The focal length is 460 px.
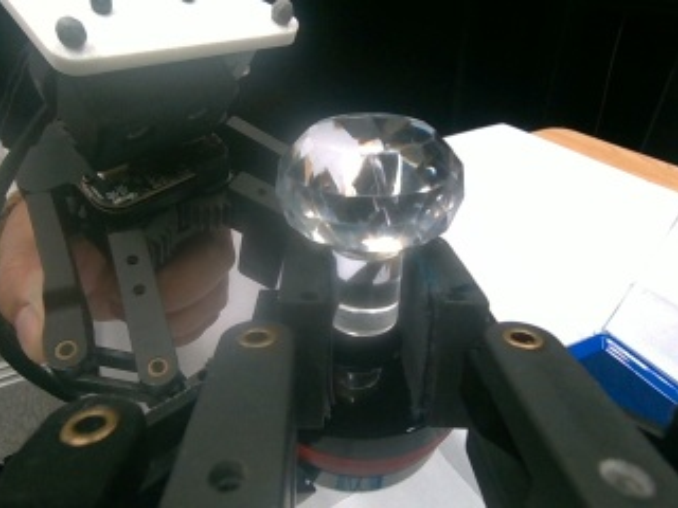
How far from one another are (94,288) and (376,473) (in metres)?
0.12

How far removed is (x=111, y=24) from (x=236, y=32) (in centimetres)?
3.0

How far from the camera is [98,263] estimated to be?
0.518 feet

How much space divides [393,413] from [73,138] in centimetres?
13.7

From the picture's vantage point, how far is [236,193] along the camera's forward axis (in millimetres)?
168

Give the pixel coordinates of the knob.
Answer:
(369, 183)

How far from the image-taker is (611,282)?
310 mm

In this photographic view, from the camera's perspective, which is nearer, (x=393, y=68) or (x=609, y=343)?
(x=609, y=343)

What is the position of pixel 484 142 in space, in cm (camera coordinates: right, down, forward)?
(16.5, -12.7, 52.8)

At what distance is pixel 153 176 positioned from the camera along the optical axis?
15.2 centimetres

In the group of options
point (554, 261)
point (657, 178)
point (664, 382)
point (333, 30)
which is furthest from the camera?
point (333, 30)

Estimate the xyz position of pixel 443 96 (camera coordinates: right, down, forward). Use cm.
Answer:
(24.3, -36.7, 107.6)

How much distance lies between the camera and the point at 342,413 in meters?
0.09

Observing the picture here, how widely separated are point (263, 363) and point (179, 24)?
0.09m

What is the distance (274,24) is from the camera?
128mm

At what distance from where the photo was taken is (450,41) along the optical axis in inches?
40.00

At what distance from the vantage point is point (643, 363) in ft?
0.76

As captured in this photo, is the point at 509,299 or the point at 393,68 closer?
the point at 509,299
